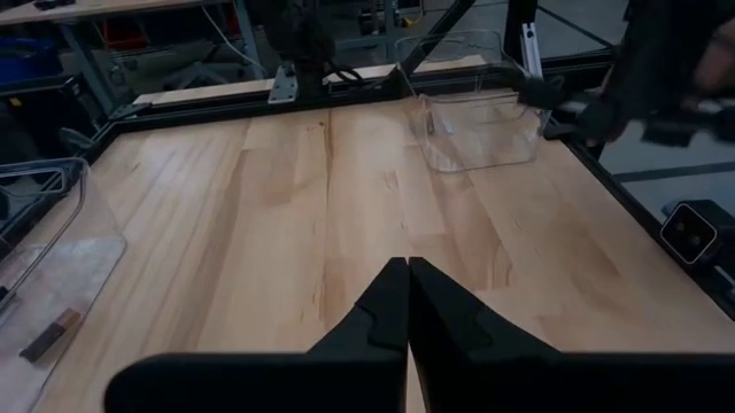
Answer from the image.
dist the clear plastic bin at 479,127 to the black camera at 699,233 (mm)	239
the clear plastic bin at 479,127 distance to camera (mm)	458
